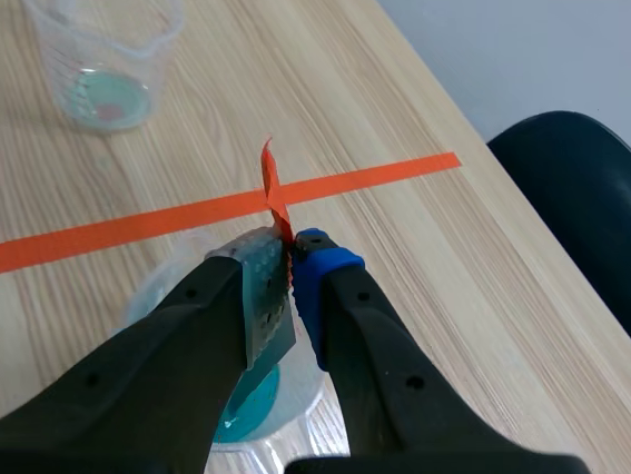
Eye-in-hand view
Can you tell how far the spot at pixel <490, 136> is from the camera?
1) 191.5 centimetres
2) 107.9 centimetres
2
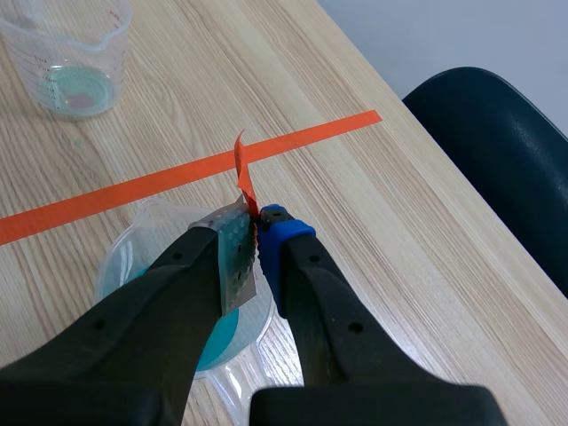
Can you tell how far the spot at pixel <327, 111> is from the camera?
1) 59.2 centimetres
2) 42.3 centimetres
2
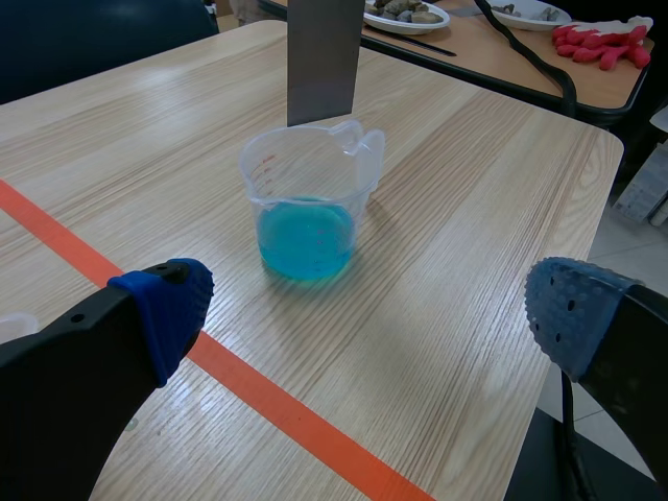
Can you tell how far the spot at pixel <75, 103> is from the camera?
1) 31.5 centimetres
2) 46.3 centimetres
2
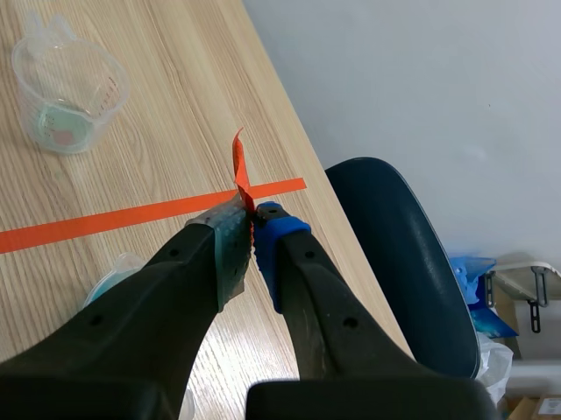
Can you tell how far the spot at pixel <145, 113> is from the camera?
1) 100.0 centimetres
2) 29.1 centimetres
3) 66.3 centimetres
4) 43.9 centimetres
4
